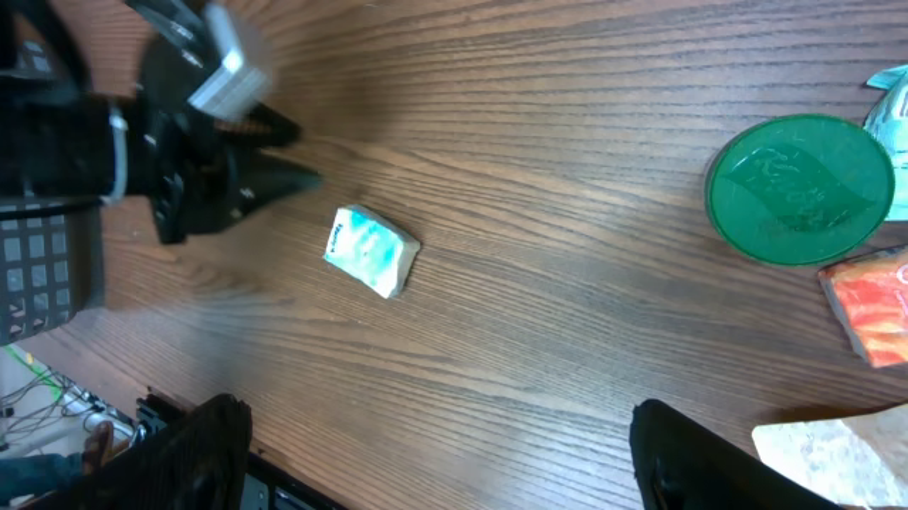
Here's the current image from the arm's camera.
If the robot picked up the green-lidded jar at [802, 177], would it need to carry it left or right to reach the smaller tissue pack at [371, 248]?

Left.

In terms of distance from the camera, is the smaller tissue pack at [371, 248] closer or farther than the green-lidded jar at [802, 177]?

Farther.

